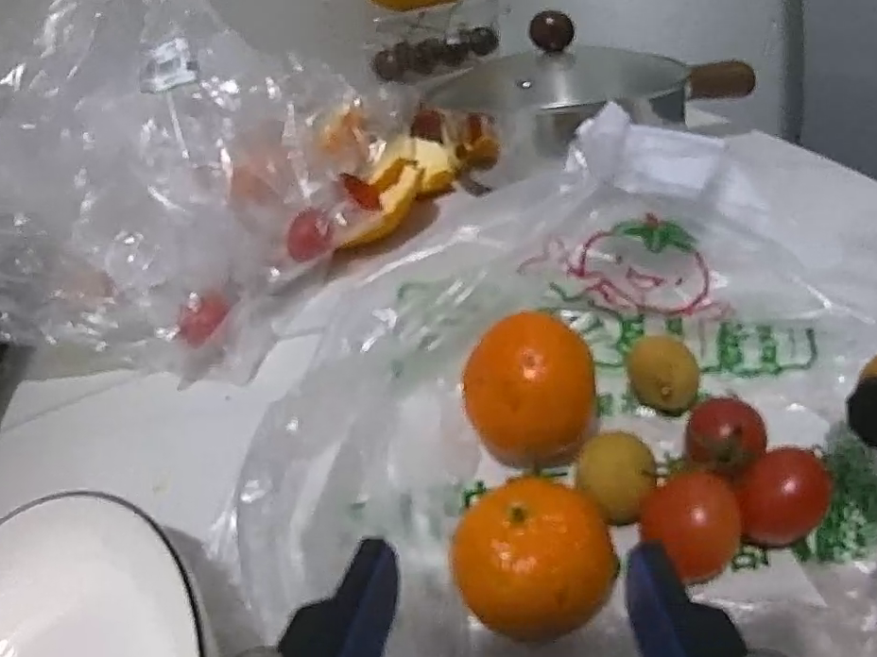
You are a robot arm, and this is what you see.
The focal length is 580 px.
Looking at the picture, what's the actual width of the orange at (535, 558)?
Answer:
about 3.9 cm
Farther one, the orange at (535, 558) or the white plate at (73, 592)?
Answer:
the white plate
